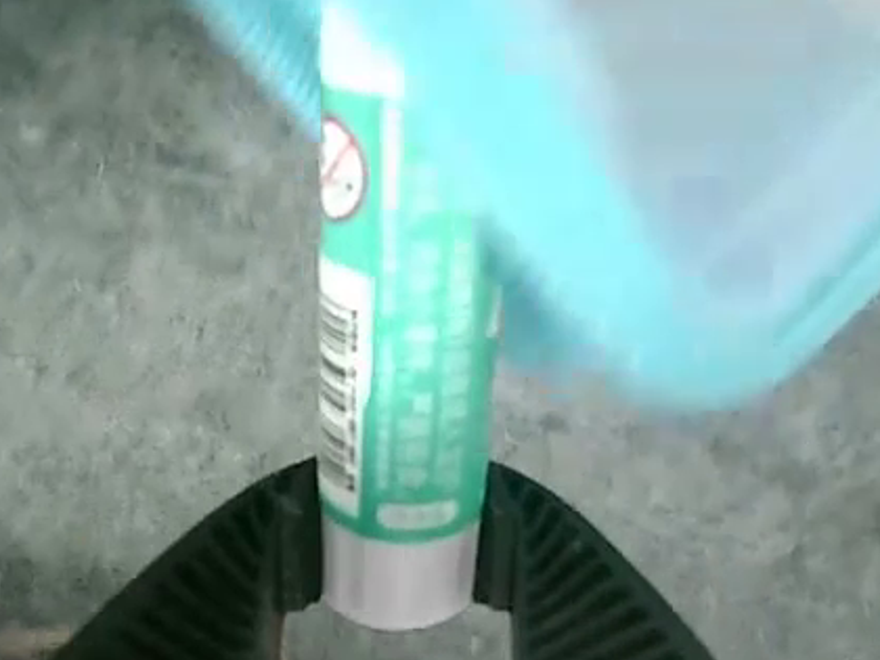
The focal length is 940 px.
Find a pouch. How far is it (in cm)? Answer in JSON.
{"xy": [709, 114], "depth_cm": 17.9}
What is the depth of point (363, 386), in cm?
10.8
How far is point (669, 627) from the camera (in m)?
0.099
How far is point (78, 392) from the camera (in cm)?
21.0
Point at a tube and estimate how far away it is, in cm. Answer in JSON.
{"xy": [397, 367], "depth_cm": 10.6}
